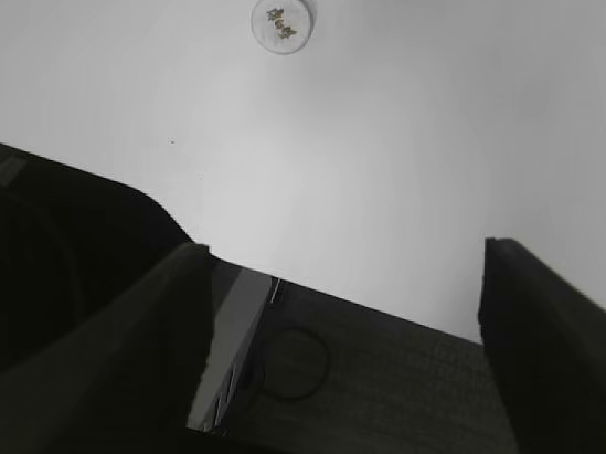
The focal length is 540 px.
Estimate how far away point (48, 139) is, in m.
0.29
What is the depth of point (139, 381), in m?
0.08
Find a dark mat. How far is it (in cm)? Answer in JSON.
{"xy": [420, 377], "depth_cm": 119.0}
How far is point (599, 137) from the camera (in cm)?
28.4
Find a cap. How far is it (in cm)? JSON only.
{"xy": [283, 23], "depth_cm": 26.1}
